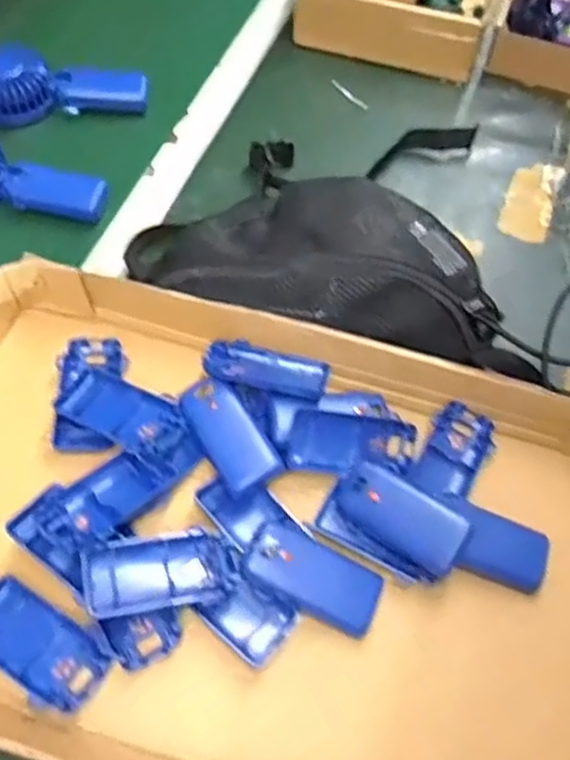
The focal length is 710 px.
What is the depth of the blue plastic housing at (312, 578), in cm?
46.3
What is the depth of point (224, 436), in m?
0.502
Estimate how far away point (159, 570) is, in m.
0.441
